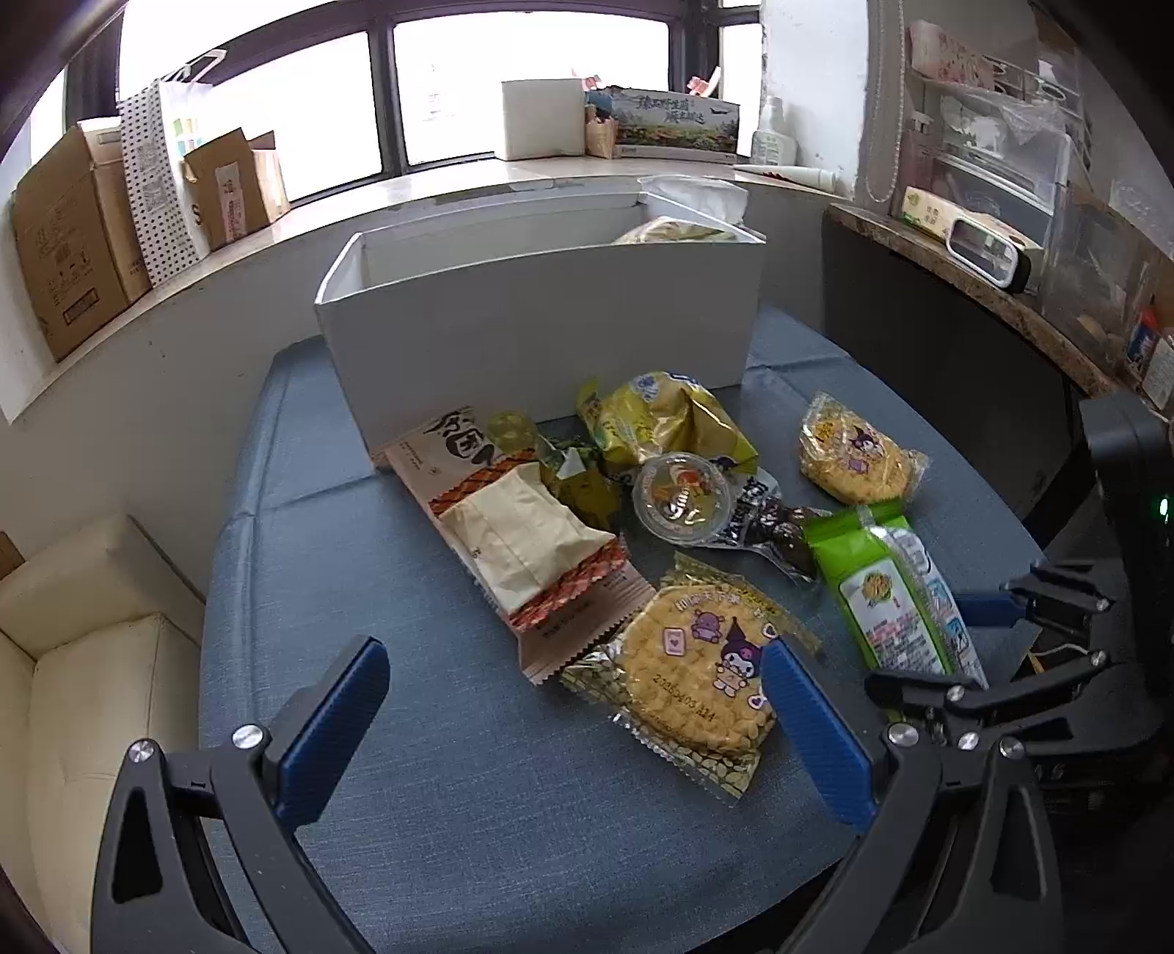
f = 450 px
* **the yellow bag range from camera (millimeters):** 232
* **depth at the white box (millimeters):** 251
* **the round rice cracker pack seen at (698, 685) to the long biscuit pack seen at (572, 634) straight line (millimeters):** 57
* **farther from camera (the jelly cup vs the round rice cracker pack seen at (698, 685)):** jelly cup
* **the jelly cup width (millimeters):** 51
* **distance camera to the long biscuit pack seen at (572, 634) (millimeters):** 186
